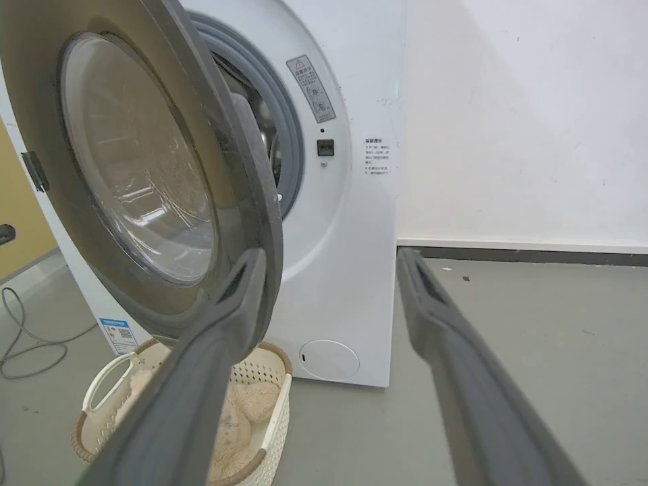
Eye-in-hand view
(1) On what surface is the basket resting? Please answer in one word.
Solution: Floor
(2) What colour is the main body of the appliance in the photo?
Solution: The main body of the appliance is white.
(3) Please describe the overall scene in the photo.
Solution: A front-loading washing machine stands on a grey floor with its round door wide open. A light-coloured basket holding fluffy, pale items sits beneath the door, and a plain white wall is visible to the right. Two grey gripper fingers extend into the view from the bottom.
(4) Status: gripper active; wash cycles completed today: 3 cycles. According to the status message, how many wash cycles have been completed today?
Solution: 3 cycles
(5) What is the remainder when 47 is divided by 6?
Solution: The remainder when 47 is divided by 6 is 5.
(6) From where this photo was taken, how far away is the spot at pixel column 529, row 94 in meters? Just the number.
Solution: 0.783
